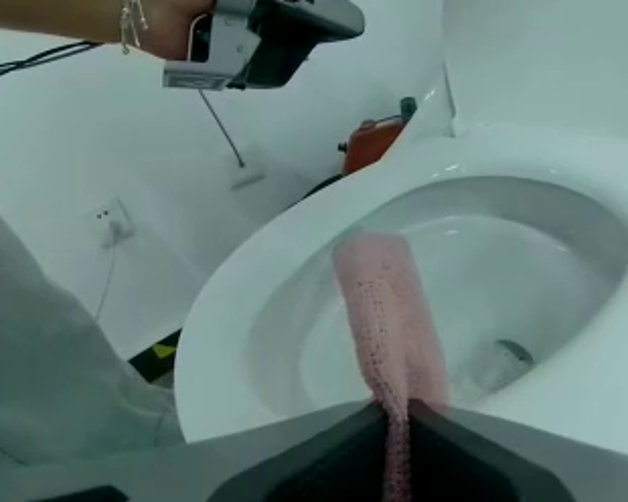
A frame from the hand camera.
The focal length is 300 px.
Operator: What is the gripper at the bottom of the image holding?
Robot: A pink cloth
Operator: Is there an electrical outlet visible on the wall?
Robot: Yes, an electrical outlet is visible on the wall.
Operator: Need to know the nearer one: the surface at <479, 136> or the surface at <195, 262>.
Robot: surface at <479, 136>
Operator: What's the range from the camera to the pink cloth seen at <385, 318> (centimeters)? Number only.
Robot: 11.1
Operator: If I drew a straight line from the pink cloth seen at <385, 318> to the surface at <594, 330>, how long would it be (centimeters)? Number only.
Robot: 11.3
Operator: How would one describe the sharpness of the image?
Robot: Somewhat soft and blurry
